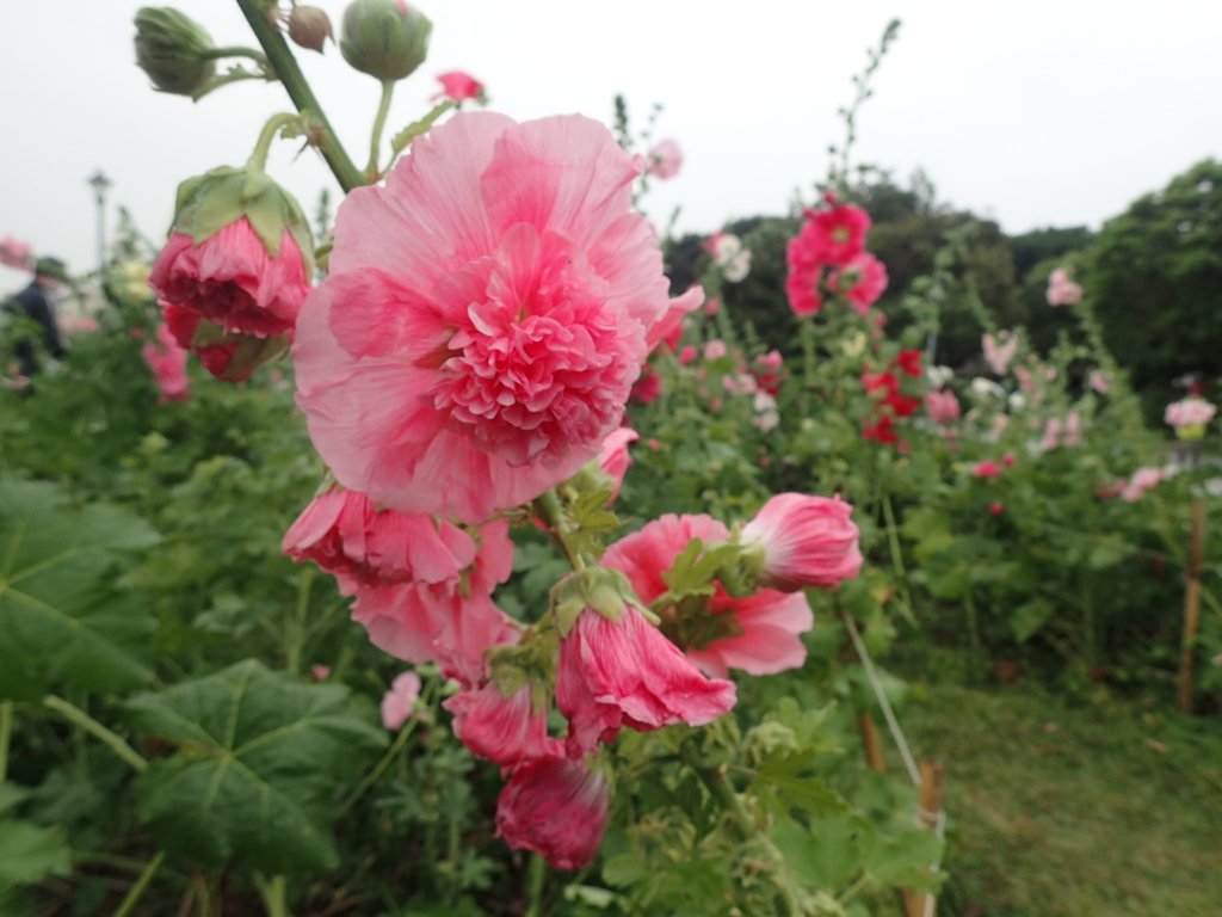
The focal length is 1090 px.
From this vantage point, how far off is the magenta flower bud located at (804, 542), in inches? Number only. 12.8
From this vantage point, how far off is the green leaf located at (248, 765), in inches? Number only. 19.7
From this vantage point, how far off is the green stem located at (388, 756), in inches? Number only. 25.7
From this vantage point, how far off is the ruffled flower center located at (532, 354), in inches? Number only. 9.7
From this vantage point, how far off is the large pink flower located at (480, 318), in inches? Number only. 9.8
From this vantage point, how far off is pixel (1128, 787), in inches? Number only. 35.3
